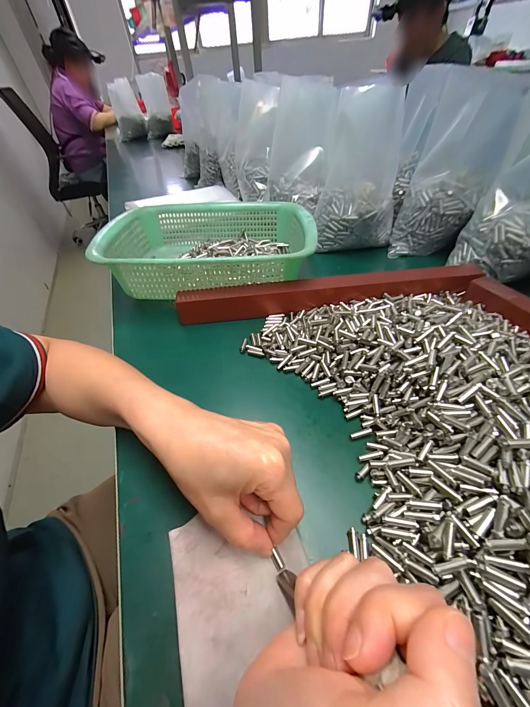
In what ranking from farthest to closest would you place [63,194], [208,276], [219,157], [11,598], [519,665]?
[63,194], [219,157], [208,276], [11,598], [519,665]

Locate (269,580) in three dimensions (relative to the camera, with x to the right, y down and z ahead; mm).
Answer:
(3, 148, 181)

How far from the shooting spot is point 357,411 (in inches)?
10.35

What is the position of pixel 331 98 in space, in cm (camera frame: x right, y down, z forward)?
(10.2, -39.5, 43.0)

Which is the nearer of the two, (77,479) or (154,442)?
(154,442)

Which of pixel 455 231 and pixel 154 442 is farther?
pixel 455 231

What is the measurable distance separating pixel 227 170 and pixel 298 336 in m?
0.596

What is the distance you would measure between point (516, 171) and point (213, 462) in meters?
0.468

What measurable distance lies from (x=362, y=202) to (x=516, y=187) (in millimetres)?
186

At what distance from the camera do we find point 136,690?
0.153 m

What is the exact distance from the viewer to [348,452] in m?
0.241

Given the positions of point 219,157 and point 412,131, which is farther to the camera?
point 219,157

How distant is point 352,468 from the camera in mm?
231

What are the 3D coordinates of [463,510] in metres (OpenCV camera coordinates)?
(0.128, 0.101, 0.178)

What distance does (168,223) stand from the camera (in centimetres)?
49.2

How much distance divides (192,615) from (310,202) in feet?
1.884

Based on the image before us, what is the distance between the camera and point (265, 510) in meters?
0.188

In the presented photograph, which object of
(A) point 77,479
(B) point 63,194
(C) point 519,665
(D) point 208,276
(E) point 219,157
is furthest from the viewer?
(B) point 63,194

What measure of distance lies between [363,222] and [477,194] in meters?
0.158

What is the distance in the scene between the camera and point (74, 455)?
1.577ft

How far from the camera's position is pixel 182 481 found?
0.563 feet

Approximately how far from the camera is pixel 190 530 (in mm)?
202

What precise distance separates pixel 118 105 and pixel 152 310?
1.426 m
